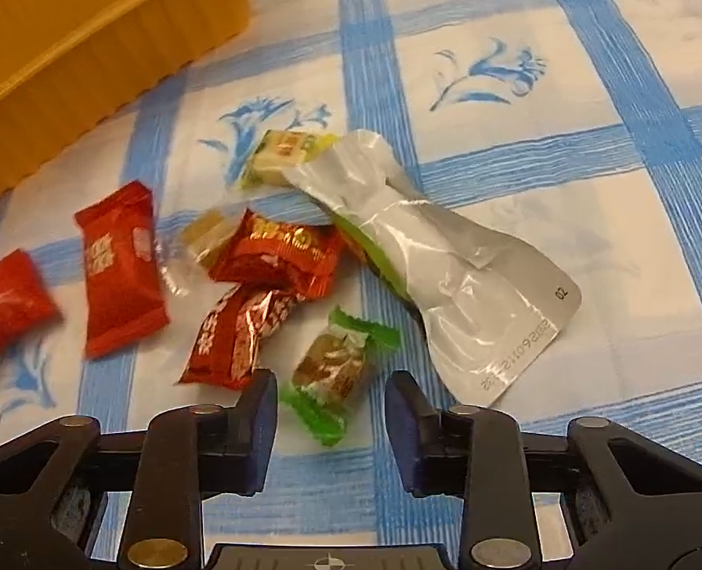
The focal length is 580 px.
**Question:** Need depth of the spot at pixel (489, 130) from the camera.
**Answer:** It's roughly 23 cm from the lens.

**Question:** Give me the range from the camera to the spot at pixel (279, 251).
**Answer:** Looks like 21 cm.

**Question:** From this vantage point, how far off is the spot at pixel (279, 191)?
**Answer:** Maybe 25 cm.

